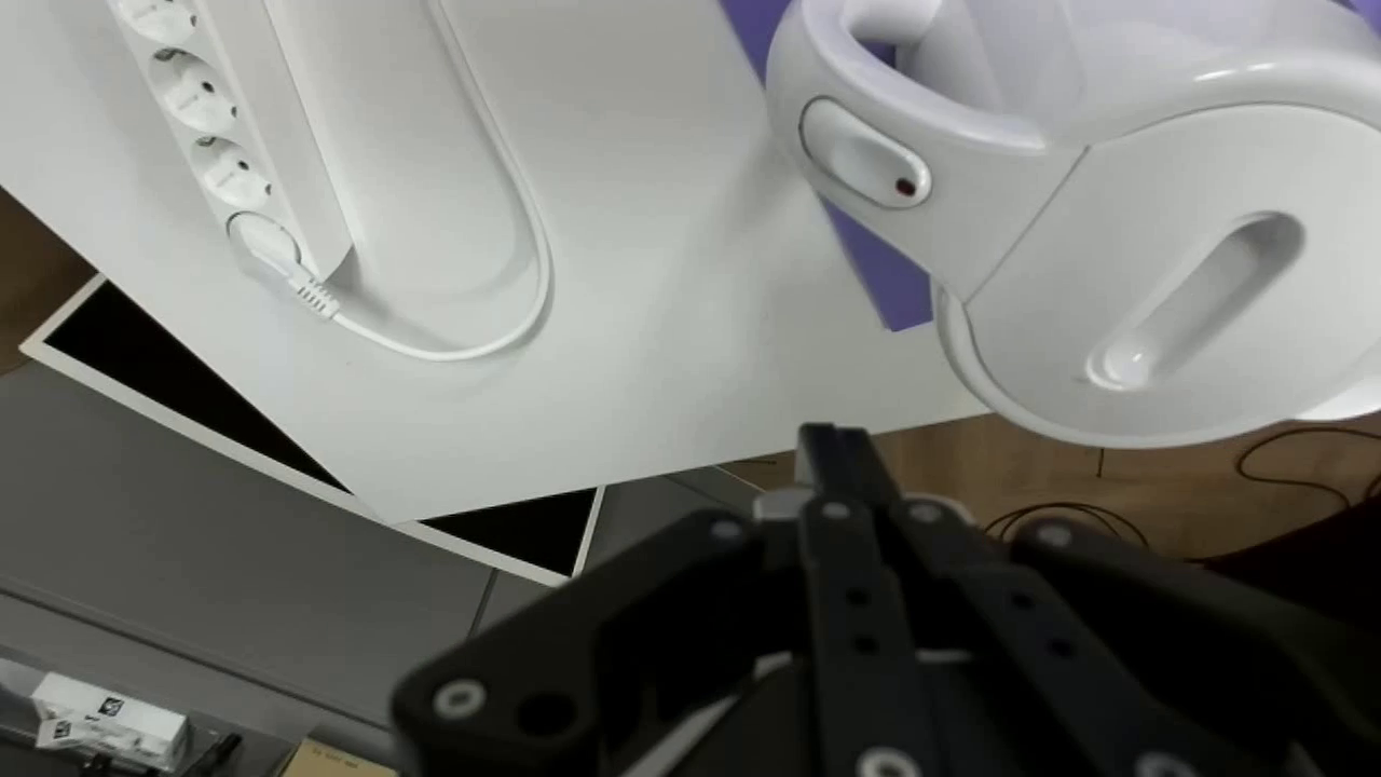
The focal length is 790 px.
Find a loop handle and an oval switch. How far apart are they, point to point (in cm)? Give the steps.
Loop handle: pixel (794, 82), depth ≈ 21.3 cm
Oval switch: pixel (858, 150), depth ≈ 20.3 cm
Gap across the image ≈ 2.6 cm
Depth gap = 21.3 - 20.3 = 1.0 cm
Total distance = sqrt(gap across the image^2 + depth gap^2) = sqrt(2.6^2 + 1.0^2) = 2.8 cm
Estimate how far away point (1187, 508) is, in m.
1.568
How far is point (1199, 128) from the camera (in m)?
0.172
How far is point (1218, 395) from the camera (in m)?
0.220
